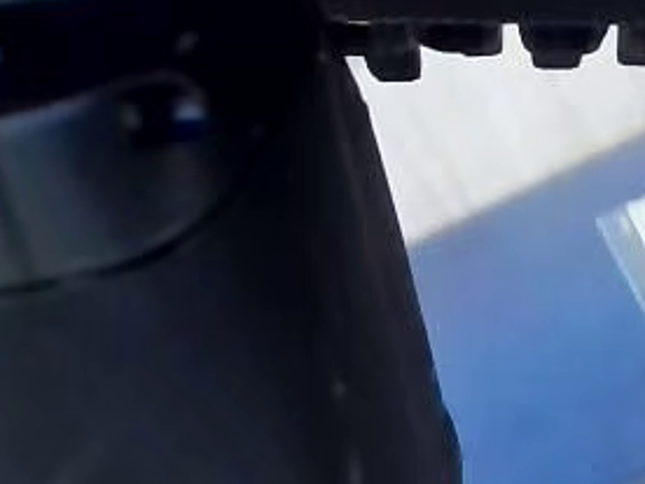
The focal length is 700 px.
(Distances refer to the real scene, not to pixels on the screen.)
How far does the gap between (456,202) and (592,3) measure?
304 millimetres

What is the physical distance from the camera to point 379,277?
0.068 metres

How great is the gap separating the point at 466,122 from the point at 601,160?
71 mm

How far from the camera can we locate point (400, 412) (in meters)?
0.071

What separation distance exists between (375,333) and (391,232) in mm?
13

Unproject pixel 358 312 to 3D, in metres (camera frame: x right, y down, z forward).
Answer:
(0.003, 0.006, 0.064)

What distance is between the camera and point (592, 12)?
62 mm

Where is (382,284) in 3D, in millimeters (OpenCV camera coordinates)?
(6, 4, 69)

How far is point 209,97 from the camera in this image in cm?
4.9

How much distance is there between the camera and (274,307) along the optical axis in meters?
0.056

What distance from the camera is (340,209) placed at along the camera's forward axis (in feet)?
0.204

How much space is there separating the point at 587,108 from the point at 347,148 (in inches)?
12.18

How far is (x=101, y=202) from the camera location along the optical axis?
0.165 ft

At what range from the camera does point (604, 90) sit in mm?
333

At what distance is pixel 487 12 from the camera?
0.066 metres

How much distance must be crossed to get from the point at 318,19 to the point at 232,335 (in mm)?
28

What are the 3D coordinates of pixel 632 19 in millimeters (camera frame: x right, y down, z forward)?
(30, -21, 63)

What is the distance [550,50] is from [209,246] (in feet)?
0.156
